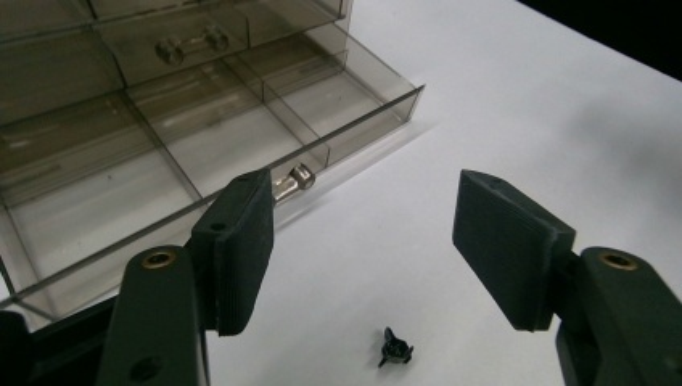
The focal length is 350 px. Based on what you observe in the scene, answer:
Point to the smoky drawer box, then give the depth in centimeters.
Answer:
[161, 121], 21.2 centimeters

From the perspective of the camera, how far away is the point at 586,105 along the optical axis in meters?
0.294

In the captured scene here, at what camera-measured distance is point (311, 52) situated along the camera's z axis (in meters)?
0.275

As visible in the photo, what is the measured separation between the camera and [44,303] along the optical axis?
13.0 centimetres

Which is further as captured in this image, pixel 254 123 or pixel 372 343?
pixel 254 123

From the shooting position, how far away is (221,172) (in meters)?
0.197

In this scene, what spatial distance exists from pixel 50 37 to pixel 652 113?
42.0cm

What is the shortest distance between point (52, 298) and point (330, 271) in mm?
112

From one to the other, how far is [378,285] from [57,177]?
174 millimetres

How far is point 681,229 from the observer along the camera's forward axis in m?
0.225

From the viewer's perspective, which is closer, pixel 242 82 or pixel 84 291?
pixel 84 291

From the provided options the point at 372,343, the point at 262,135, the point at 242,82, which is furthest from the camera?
the point at 242,82

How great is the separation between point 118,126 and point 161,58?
0.190ft

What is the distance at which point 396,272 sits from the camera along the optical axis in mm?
178

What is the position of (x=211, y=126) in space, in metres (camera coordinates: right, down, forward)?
(-0.080, -0.042, 0.216)

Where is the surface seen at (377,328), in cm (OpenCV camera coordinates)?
(1.6, 6.2, 15.9)

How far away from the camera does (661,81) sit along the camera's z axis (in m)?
0.339

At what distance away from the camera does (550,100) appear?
29.1cm
